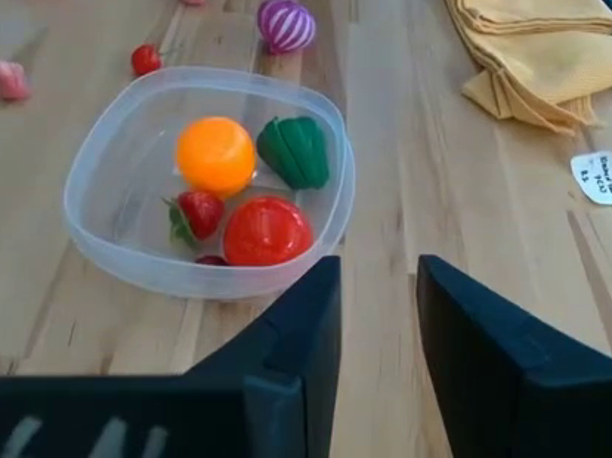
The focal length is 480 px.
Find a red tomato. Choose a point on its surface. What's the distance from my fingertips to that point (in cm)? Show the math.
Where the fingertips would meet: at (384, 277), depth ~ 10.9 cm
Red tomato: at (268, 228), depth ~ 28.7 cm
Forward = object depth - fingertip depth = 28.7 - 10.9 = 17.8 cm
Right of the fingertips ~ -5.2 cm
Down from the fingertips ~ 0.1 cm
Distance = sqrt(forward**2 + right**2 + down**2) = sqrt(17.8**2 + (-5.2)**2 + 0.1**2) = 18.5 cm
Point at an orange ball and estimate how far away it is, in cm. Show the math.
Position in the image: (215, 152)
Edges: (176, 158), (256, 158)
Size in the image = 256 - 176 = 80 px
Real size ~ 5.1 cm
Distance from the camera = focal length * real size / size in the image = 480 * 5.1 / 80 = 30.6 cm
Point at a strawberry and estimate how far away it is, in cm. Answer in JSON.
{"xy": [197, 212], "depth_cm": 30.3}
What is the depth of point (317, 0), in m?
0.521
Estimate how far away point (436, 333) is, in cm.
8.9
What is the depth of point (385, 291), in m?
0.318
